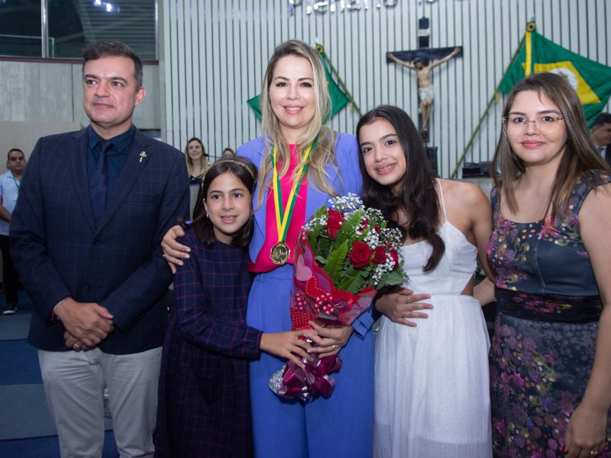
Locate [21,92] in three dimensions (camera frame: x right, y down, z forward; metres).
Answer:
(-5.05, -2.42, 9.50)

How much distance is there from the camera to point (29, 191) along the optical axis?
6.36 feet

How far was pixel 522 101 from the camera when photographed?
66.5 inches

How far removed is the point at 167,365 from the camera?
189cm

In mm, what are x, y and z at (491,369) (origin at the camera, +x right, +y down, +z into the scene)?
(629, 475, 1835)

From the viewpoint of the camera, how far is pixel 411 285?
194 centimetres

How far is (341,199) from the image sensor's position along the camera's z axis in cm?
169

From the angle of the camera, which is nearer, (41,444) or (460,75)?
(41,444)

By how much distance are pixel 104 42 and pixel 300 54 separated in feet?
2.37

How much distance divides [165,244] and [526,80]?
52.1 inches

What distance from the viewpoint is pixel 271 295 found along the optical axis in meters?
1.82

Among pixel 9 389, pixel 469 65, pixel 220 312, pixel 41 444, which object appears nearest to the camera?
pixel 220 312

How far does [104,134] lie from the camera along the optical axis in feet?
6.70

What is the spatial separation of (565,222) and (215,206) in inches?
44.4

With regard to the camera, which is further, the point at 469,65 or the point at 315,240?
the point at 469,65

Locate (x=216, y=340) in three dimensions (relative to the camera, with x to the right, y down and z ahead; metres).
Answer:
(-0.29, 0.37, 1.76)

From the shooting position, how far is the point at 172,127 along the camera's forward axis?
10.1 m

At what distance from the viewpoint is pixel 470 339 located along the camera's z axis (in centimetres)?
183

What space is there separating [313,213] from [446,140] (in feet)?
27.4

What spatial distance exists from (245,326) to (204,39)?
9.29 metres

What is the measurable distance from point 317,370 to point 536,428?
68cm

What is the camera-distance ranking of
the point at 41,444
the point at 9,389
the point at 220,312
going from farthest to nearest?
the point at 9,389
the point at 41,444
the point at 220,312

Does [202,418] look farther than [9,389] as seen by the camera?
No
